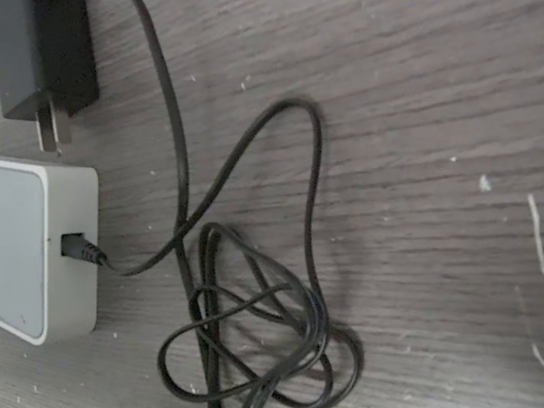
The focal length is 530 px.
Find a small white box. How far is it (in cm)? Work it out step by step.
Position in the image: (23, 244)
Edge pixels: (18, 336), (22, 160)
Apparent size = √((22 - 18)² + (336 - 160)²) = 176 px
True size ≈ 7.1 cm
Depth = focal length × true size / apparent size = 530 × 7.1 / 176 = 21.4 cm
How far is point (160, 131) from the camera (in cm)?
19.7
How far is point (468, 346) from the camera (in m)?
0.129
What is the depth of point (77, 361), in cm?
24.2
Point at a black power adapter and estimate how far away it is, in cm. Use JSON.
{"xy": [39, 40], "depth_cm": 20.2}
